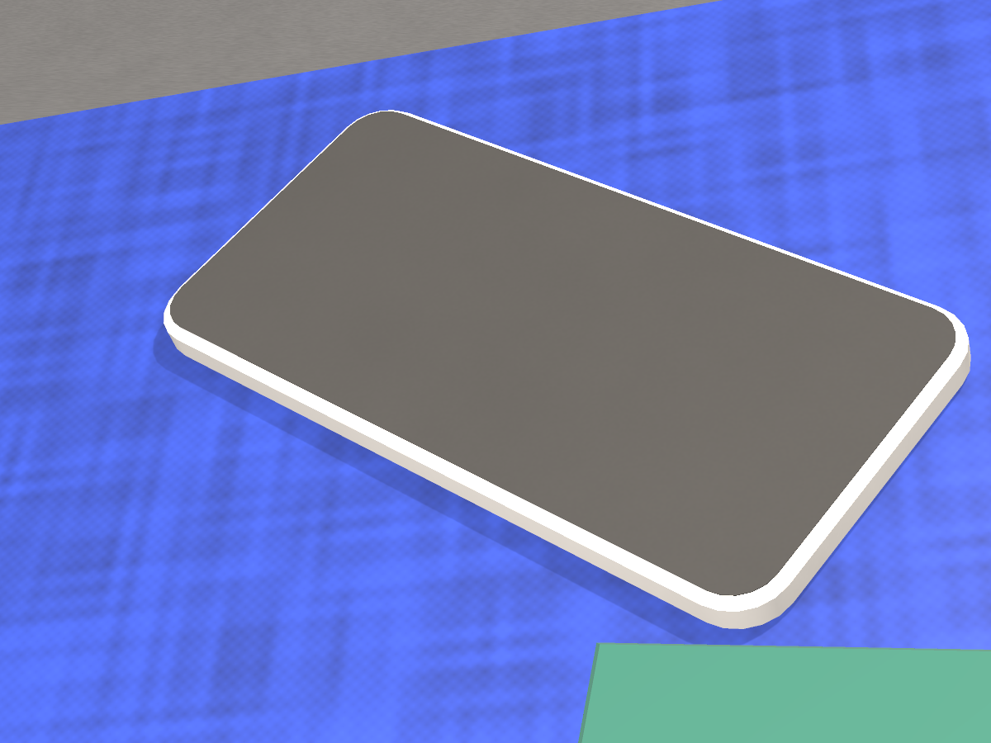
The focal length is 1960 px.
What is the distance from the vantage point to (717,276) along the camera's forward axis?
365 millimetres

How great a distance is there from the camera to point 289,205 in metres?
0.410

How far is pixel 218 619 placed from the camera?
0.351 metres

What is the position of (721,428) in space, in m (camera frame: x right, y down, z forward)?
(0.039, 0.010, 0.340)

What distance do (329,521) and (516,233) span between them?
70 millimetres

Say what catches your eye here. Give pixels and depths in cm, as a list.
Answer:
- phone (578, 359): 36.0 cm

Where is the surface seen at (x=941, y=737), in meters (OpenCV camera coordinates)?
(0.063, 0.052, 0.275)

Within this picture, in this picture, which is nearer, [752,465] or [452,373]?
[752,465]

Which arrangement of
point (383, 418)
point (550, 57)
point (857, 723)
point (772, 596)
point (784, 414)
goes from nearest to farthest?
point (857, 723) < point (772, 596) < point (784, 414) < point (383, 418) < point (550, 57)

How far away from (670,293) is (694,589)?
0.068 meters

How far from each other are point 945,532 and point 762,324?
0.175 feet

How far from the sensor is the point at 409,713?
0.327 metres

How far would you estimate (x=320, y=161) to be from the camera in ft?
1.371

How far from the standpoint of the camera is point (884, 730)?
10.96 inches

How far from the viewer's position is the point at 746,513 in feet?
1.070

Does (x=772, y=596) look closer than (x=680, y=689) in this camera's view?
No

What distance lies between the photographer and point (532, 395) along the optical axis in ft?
1.170

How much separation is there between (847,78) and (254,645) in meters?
0.169
